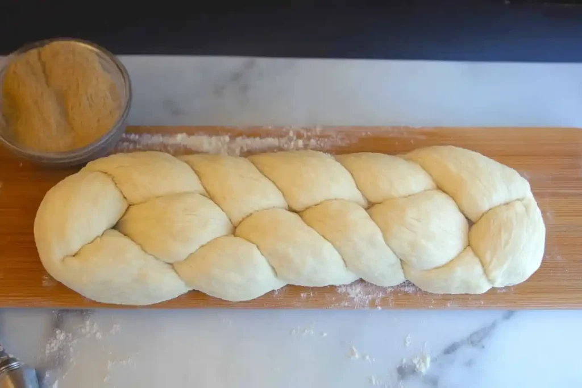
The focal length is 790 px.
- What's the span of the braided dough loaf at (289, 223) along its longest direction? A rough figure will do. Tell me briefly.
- The overall length of the braided dough loaf at (289, 223) works out to 0.36 metres.
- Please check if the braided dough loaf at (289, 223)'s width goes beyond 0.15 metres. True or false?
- False
